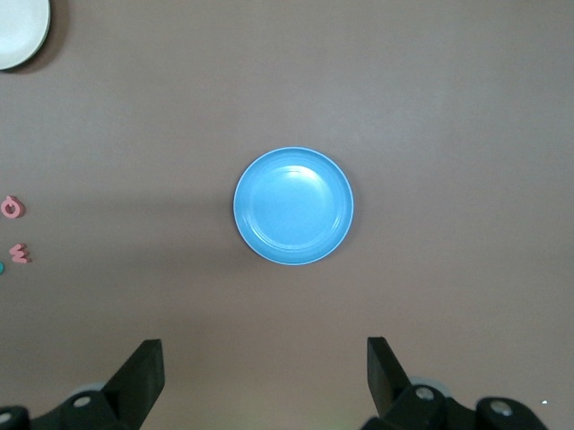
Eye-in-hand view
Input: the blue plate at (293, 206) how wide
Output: 19.8 cm
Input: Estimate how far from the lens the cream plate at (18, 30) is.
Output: 55.0 cm
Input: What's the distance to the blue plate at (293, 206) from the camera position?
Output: 58.9 cm
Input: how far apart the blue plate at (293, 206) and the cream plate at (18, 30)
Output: 52.2 cm
